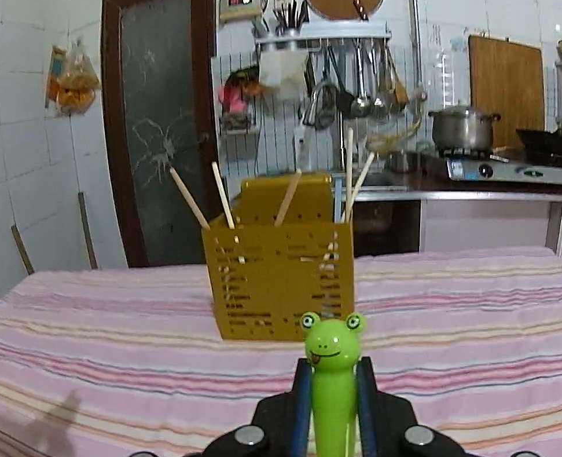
Please tell me the depth of the frog fork at 332,416 as seen from the camera. Answer in cm. Answer: 9.8
What depth would a depth sensor at the camera report for the surface at 150,161? Answer in cm. Answer: 176.1
checking depth order, the yellow caddy at 282,280 or the surface at 386,295 nearer the camera? Answer: yellow caddy at 282,280
Check if the surface at 377,448 is closer to camera than the surface at 433,372. Answer: Yes.
Looking at this photo, would you say the surface at 550,200 is nearer to the camera than the surface at 379,382? Answer: No.
Please report the distance between the lens and the surface at 226,46. Answer in cm. Answer: 153.2
